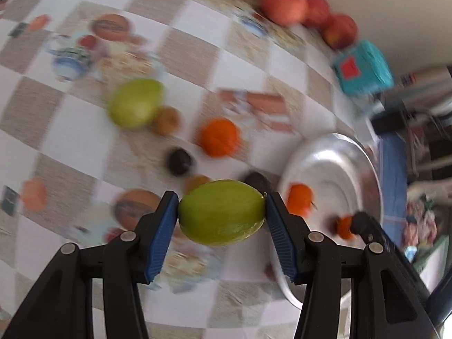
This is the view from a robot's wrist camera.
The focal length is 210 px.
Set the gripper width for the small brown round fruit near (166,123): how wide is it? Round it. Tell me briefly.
Just about 0.02 m.

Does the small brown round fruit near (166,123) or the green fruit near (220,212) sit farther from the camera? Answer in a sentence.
The small brown round fruit sits farther back.

